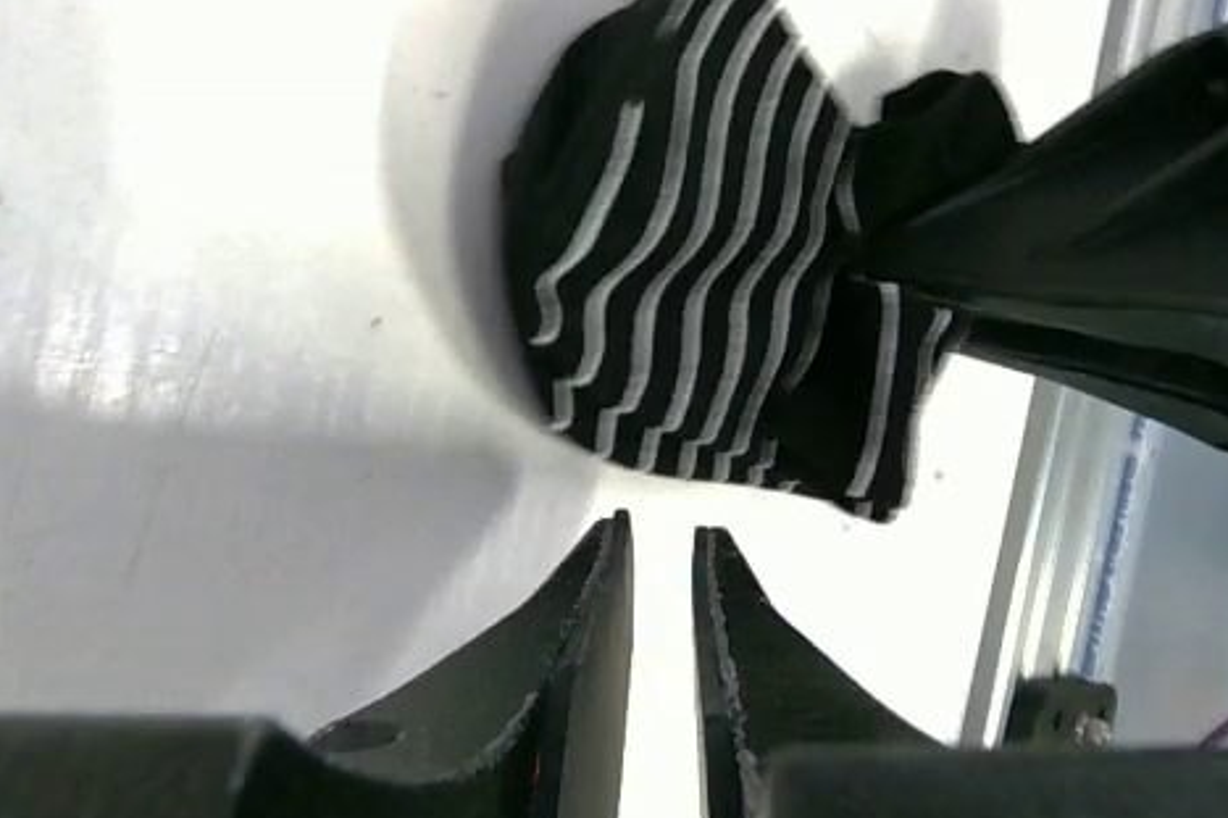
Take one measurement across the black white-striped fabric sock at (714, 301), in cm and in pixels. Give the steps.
Actual span ≈ 8.4 cm
Edges: (657, 470), (801, 50)
Span in the image = sqrt((801 - 657)^2 + (470 - 50)^2) = 444 px
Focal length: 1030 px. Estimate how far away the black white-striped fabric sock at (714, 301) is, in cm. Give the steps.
Distance from the camera = focal length * actual span / span in the image = 1030 * 8.4 / 444 = 19.5 cm
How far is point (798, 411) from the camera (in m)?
0.21
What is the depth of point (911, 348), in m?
0.21
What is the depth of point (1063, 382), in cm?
21.4
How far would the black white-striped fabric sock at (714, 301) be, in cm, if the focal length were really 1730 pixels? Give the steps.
Distance from the camera = focal length * actual span / span in the image = 1730 * 8.4 / 444 = 32.7 cm
